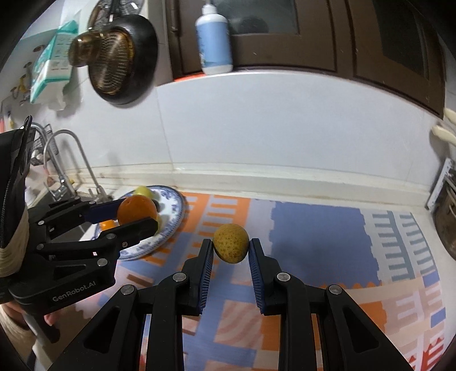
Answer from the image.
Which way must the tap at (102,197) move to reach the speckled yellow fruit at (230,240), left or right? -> right
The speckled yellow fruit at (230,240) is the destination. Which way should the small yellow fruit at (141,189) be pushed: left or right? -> right
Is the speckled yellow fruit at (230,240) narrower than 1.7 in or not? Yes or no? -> yes
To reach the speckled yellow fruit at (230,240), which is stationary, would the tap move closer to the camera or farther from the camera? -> closer
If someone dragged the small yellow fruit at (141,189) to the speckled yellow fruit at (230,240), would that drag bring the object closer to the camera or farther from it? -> closer
